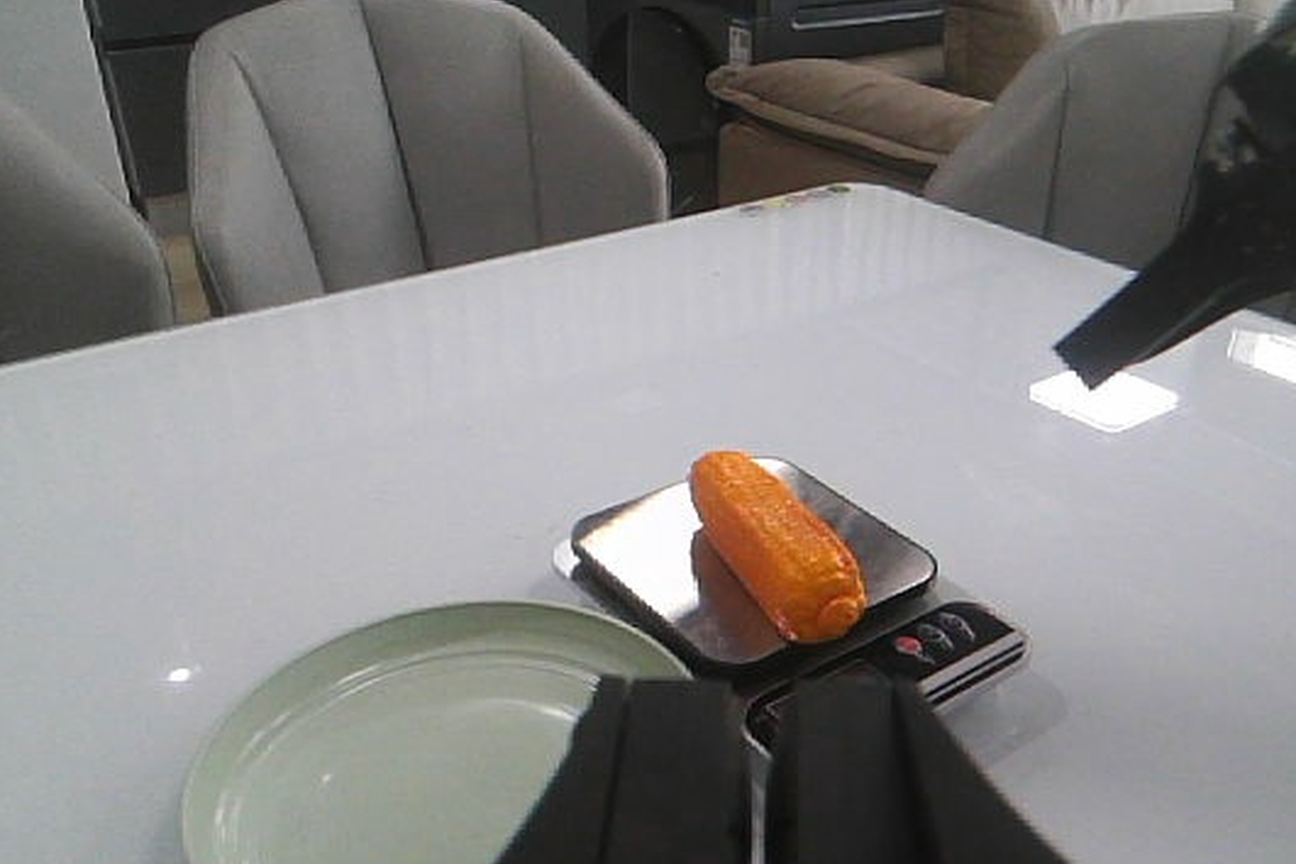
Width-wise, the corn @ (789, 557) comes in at 4.5 centimetres.
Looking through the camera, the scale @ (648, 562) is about 56.4 centimetres away.
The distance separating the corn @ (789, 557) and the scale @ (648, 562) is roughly 8.9 centimetres.
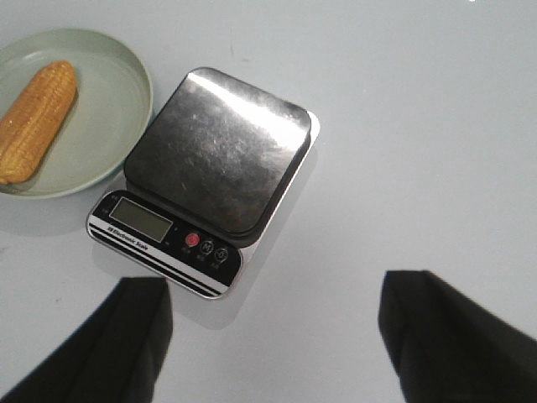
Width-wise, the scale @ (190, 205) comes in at 14.0 centimetres.
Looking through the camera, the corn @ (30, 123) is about 38.3 centimetres away.
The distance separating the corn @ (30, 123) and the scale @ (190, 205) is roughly 17.0 centimetres.
